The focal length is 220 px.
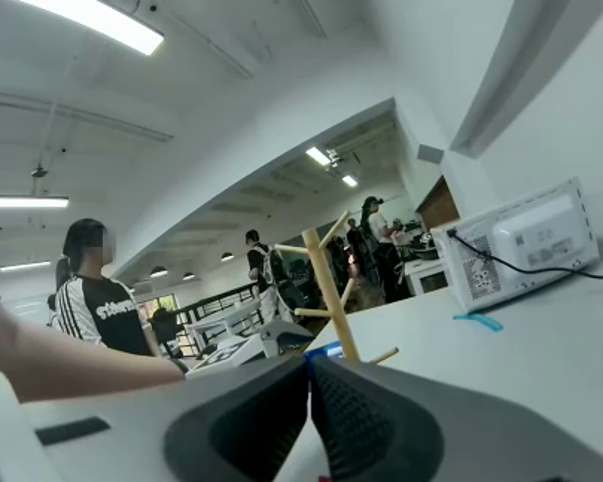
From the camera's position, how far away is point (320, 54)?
1.928 metres

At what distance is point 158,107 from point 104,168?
1589 millimetres

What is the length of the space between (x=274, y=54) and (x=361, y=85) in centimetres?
114.9

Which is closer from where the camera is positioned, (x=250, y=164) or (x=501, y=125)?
(x=501, y=125)

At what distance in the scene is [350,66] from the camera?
1824mm

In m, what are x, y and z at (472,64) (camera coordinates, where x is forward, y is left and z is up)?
(0.648, -0.714, 0.748)

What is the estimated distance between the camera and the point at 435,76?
41.78 inches

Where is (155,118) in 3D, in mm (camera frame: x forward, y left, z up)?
(2473, 1945, 1627)

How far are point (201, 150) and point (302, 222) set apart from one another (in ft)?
10.417

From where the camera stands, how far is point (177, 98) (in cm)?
233.7

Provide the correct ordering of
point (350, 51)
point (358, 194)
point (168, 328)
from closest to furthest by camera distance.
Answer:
point (350, 51) < point (168, 328) < point (358, 194)

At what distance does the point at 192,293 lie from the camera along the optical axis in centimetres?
484.4

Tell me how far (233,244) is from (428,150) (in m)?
4.345

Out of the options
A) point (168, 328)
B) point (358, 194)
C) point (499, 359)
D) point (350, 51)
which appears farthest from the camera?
point (358, 194)

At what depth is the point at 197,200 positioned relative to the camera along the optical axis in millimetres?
2709

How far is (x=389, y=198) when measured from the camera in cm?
502.4

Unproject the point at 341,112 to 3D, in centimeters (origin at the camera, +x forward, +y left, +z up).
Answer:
(190.9, -37.0, 120.8)

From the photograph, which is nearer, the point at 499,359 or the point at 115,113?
the point at 499,359

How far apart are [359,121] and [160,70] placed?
2186mm

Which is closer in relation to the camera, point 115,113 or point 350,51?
point 350,51

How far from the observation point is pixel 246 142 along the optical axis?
2.352 metres

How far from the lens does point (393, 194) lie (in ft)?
16.259

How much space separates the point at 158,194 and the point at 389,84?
10.799 ft
